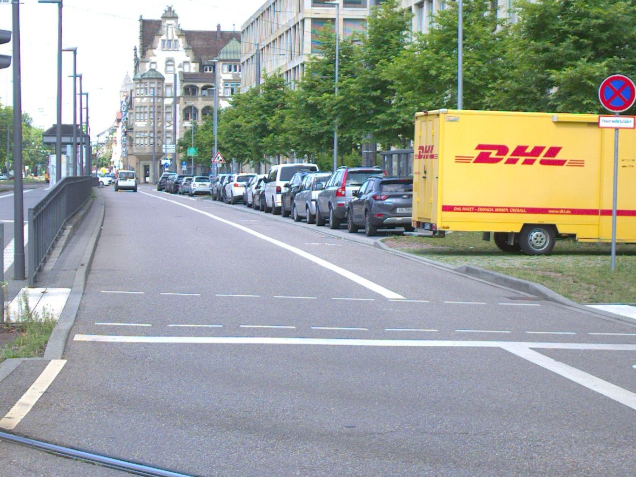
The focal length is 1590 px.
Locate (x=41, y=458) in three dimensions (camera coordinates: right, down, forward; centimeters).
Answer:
(-136, 107, 780)

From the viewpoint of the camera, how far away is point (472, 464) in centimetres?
784

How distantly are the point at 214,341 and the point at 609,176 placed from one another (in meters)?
19.8

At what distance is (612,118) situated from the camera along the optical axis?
31127 millimetres

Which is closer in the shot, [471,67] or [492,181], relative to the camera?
[492,181]

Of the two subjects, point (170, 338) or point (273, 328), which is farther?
point (273, 328)

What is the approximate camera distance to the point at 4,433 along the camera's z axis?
8.49 metres

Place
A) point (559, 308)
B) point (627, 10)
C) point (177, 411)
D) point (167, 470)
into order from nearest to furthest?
point (167, 470) < point (177, 411) < point (559, 308) < point (627, 10)

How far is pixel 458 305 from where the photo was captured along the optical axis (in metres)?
16.6

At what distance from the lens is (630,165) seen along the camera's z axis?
31.2m

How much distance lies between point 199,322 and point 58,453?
6.11 m

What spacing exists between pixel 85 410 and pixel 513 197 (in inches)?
878

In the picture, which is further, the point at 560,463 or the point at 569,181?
the point at 569,181

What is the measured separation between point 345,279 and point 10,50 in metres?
5.25

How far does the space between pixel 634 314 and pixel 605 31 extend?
69.6ft

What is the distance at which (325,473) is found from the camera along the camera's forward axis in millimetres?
7500

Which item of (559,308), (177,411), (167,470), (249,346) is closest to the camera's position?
(167,470)

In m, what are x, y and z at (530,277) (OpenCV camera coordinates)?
(2.87, 0.52, 21.65)

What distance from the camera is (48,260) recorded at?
1995cm

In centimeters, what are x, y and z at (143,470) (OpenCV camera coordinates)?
(-81, 108, 745)

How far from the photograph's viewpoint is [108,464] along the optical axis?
7673mm

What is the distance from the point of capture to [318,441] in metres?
8.33

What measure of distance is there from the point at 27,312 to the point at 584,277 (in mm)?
8537
